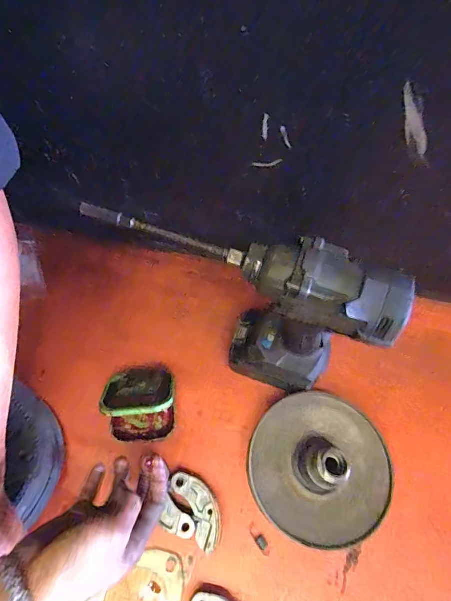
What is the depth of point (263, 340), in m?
0.358
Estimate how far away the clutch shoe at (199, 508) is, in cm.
40.6
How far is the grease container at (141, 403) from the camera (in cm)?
43.3
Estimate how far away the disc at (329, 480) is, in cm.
39.8
